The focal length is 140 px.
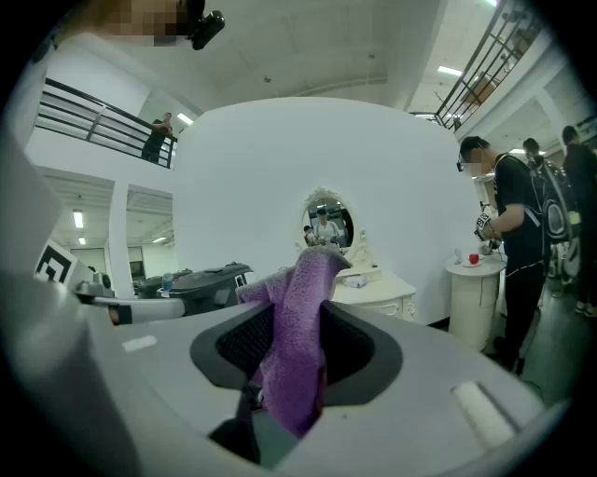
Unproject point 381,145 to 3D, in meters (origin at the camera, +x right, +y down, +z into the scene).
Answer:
(0.788, -0.851, 1.102)

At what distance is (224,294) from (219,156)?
172.3 centimetres

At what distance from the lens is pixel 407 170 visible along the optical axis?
3.438 ft

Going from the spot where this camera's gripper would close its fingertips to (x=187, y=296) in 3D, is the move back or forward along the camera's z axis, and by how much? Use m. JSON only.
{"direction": "forward", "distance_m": 0.460}

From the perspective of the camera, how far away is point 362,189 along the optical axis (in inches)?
45.23

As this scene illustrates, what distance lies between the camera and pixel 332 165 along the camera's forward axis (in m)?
1.210

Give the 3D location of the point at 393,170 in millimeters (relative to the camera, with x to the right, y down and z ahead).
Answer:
(865, -593, 1081)

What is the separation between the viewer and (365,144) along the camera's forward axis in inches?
44.77

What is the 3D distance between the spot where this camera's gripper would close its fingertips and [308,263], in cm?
3.4

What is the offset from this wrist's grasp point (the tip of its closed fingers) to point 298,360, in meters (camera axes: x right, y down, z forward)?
(0.007, 0.037, -0.025)

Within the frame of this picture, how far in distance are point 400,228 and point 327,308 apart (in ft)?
4.330

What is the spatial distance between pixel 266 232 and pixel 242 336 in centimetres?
134.8

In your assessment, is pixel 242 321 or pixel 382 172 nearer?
pixel 242 321

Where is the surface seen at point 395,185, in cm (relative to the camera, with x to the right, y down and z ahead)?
(87.1, -43.8, 107.8)

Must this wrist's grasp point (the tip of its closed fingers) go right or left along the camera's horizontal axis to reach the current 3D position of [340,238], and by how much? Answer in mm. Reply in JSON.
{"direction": "right", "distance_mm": 385}

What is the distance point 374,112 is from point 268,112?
123.0 cm

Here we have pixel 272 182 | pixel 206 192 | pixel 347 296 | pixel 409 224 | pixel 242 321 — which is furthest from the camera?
pixel 206 192

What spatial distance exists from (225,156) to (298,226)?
134.2 cm

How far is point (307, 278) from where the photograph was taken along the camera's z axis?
4.08 inches

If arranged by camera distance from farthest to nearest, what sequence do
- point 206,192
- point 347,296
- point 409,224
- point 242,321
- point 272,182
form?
1. point 206,192
2. point 272,182
3. point 409,224
4. point 347,296
5. point 242,321

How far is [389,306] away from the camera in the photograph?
0.709 meters

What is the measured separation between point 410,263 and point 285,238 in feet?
3.851

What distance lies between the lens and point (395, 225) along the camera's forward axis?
1.085 m

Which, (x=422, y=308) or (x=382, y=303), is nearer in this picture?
(x=382, y=303)

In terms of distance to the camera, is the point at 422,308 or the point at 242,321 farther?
the point at 422,308

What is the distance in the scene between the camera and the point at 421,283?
3.347 ft

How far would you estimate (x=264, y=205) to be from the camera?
1.382m
